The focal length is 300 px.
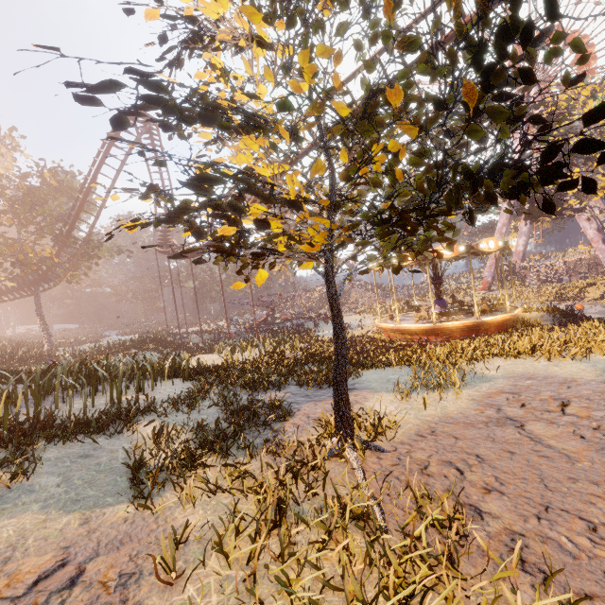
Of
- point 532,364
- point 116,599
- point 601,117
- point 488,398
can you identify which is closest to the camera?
point 601,117

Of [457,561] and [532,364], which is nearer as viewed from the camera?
[457,561]

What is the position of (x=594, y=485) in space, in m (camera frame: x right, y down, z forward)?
(3.22, 2.02, 3.34)

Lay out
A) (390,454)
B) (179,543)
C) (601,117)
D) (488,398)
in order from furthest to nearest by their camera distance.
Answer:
(488,398) → (390,454) → (179,543) → (601,117)

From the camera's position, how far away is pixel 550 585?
233cm

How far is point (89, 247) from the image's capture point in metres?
29.3

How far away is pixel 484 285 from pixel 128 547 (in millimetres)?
52586

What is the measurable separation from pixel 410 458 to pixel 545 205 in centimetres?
353

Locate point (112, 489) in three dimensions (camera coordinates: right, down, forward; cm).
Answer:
(-239, 234, 379)

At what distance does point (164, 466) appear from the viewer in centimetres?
440

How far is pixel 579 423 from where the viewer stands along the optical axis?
461cm

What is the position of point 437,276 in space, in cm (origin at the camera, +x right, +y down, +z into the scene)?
(794, -153, 1783)

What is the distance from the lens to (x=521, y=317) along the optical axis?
16547 mm

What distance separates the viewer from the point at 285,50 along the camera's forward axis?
142 inches

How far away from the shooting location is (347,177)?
341 centimetres

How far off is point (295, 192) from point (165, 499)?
3.78 metres

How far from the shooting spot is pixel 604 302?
2486 cm

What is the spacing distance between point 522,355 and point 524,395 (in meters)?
3.09

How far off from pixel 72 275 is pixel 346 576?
140 ft

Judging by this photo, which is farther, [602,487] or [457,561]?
[602,487]

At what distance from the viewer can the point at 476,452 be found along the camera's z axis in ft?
13.9

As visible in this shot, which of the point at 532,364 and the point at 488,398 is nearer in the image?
the point at 488,398

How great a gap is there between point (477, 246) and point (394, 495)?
45.1 feet
